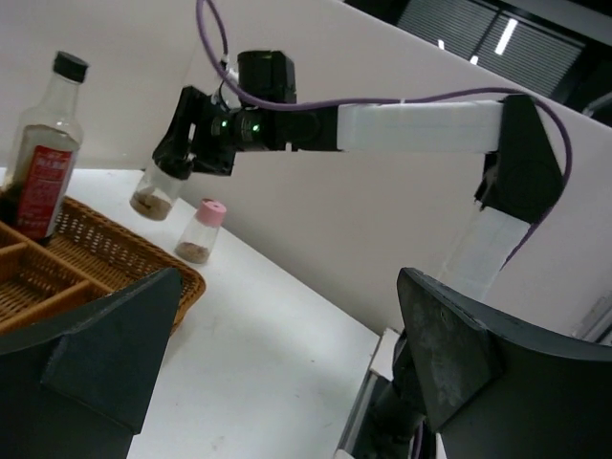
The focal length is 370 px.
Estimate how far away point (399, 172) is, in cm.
76.4
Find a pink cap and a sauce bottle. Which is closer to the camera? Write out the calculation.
Pink cap: at (211, 212), depth: about 64.6 cm
Sauce bottle: at (48, 141), depth: about 41.0 cm
Comparison: 41.0 < 64.6
Closer: sauce bottle
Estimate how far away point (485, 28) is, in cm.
314.8
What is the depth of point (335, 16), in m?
0.748
